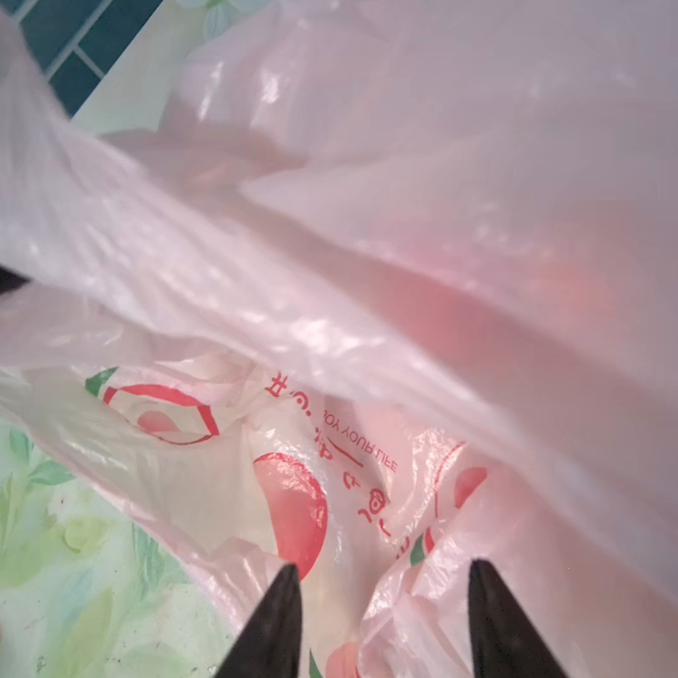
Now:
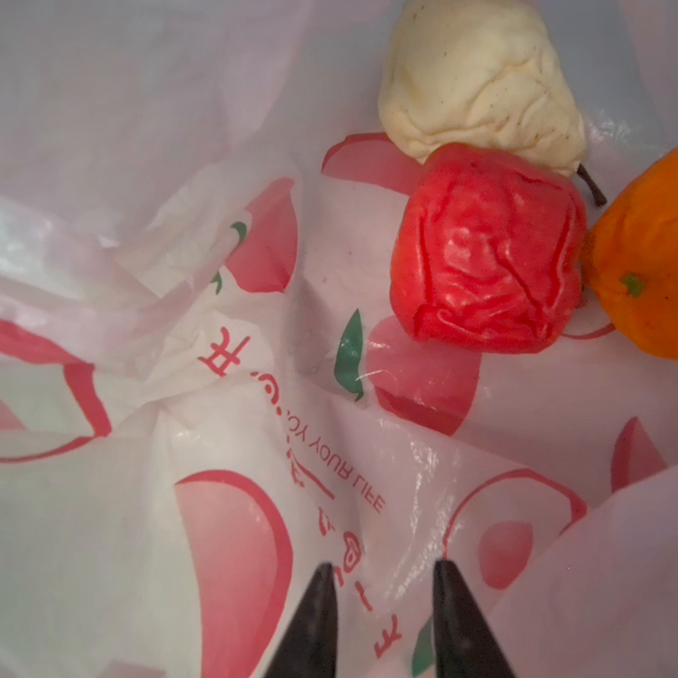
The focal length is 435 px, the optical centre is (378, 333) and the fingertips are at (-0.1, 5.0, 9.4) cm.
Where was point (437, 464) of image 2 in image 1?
[426, 436]
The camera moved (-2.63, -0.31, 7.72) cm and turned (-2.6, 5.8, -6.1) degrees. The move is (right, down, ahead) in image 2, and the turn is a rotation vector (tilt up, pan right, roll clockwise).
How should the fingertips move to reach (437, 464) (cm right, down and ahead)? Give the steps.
Match in image 1: (426, 436)
Lens distortion: small
Without the rotation = (426, 436) rotated by (2.6, -5.8, 6.1) degrees = (372, 417)
Shift in x = 372 − 437 = -65 px
Pixels from centre = 372 − 378 = -6 px
Depth = (focal length × move right − pixels from centre × move ahead) / shift = (435 × (-2.63) − (-6) × 7.72) / (-65) = (-1144.05 − (-46.32)) / (-65) = -1097.73 / (-65) = 16.9 cm
Right of the camera ≈ 2.3 cm
Down from the camera ≈ 4.7 cm
Offset = (right, down, depth) − fingertips = (2.3, 4.7, 16.9) − (-0.1, 5.0, 9.4) = (2.4, -0.3, 7.5) cm
Between the fingers? no
